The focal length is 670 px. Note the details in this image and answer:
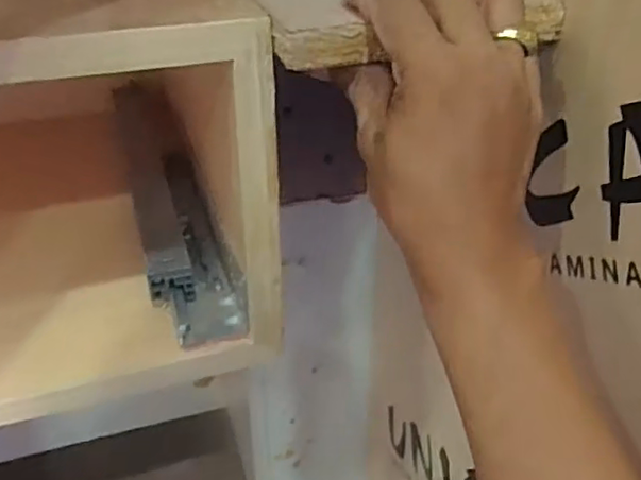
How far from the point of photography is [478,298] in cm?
28.4

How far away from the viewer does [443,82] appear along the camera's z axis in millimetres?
272

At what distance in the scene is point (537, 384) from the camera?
28.0 centimetres

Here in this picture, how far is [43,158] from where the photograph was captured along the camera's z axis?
69.4cm

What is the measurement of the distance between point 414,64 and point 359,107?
0.05 m

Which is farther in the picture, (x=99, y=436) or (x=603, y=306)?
(x=99, y=436)

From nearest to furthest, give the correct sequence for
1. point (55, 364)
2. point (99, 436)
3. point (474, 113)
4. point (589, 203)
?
point (474, 113), point (589, 203), point (55, 364), point (99, 436)

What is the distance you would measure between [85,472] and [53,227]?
673mm

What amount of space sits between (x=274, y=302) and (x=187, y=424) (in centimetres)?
70.7

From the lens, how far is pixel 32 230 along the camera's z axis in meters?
0.49

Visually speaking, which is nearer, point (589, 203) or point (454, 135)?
point (454, 135)

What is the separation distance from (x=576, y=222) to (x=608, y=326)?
0.06m

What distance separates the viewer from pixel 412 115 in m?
0.28

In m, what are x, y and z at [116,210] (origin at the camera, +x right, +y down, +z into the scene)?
(-0.158, -0.023, 0.523)

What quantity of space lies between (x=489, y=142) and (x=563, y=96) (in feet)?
0.31

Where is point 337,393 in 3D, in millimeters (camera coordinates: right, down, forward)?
(20, 183, 800)

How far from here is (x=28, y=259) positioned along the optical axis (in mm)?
474

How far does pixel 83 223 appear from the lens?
50.8 cm

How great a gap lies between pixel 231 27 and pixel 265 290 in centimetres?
15.6

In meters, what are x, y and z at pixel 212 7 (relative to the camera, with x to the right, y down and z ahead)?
(-0.053, -0.114, 0.330)

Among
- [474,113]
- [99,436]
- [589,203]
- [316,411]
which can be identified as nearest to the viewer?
[474,113]

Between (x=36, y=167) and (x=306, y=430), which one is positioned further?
(x=306, y=430)

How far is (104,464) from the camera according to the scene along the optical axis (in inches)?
41.04
